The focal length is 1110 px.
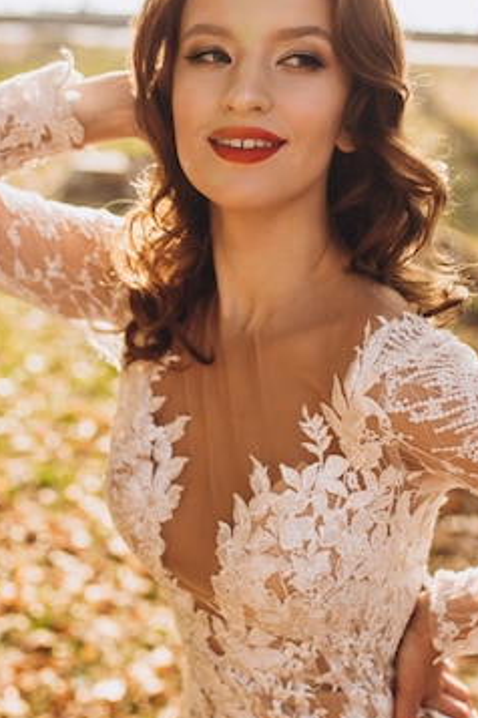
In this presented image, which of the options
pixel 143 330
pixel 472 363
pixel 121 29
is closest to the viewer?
pixel 472 363

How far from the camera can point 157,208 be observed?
244 cm

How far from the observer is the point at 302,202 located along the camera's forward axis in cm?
221

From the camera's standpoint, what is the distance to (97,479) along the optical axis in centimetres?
616

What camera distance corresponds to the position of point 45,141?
2.35m

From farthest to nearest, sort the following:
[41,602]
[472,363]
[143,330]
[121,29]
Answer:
[121,29]
[41,602]
[143,330]
[472,363]

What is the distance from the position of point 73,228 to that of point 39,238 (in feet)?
0.30

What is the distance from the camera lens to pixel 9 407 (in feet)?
22.9

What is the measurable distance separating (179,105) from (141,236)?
0.36 metres

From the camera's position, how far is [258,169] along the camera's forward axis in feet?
6.77

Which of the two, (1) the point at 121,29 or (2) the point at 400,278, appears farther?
(1) the point at 121,29

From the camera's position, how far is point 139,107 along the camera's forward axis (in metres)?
2.31

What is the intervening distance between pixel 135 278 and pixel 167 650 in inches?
109

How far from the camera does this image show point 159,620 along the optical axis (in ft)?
16.3

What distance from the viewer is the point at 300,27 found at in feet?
6.67

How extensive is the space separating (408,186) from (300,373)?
0.45 metres

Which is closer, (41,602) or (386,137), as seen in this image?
(386,137)

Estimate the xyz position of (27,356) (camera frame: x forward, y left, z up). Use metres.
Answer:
(7.80, 1.50, 0.01)

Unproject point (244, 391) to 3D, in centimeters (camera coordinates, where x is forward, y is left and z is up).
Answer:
(220, -1, -6)

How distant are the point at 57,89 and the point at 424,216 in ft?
2.69

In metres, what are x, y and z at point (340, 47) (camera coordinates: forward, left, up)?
(2.06, -0.19, 0.57)

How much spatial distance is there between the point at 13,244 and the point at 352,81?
82 cm

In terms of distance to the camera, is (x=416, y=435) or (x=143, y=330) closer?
(x=416, y=435)
